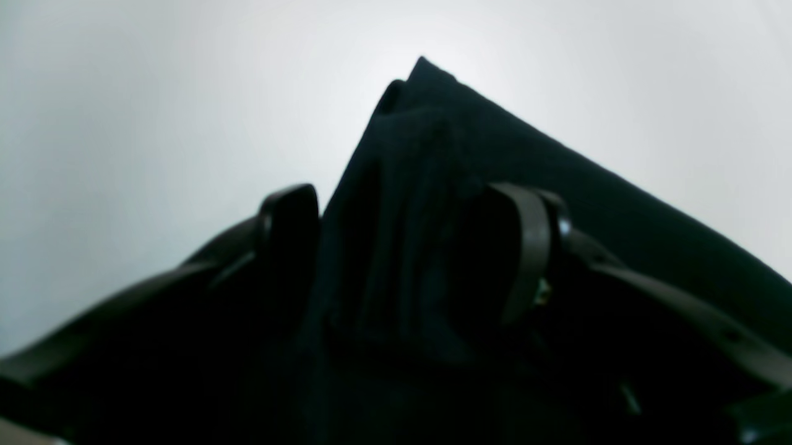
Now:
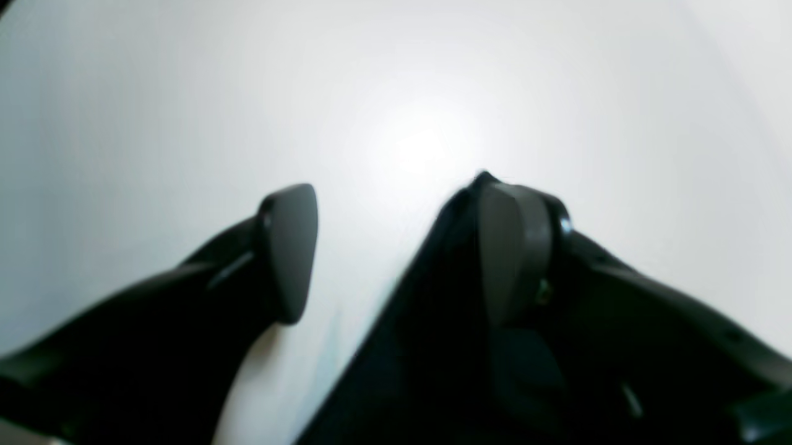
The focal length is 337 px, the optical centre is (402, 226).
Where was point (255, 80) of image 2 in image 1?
out of view
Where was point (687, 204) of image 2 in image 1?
[720, 116]
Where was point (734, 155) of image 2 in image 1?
[777, 56]
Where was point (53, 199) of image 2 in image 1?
out of view
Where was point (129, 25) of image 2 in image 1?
out of view
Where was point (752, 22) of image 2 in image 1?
out of view
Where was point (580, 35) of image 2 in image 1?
out of view
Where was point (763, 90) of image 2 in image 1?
out of view
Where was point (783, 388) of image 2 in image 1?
on the gripper
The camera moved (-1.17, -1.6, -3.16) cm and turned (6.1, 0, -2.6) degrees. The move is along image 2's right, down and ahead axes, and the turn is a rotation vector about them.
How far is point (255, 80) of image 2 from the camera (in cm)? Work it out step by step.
Same point in image 1: out of view, so can't triangulate
Depth ≈ 17.7 cm
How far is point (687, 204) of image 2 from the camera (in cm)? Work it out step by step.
Same point in image 1: (720, 116)
Lens distortion: small
Corrected for the turn = (720, 116) rotated by (-6.1, 0, 2.6) degrees = (715, 168)
Shift in y = 168 - 204 = -36 px
Pixels from centre = 168 - 226 = -58 px
Depth = (focal length * move down - pixels from centre * move ahead) / shift = (337 * (-1.6) - (-58) * (-3.16)) / (-36) = (-539.2 - 183.28) / (-36) = -722.48 / (-36) = 20.1 cm
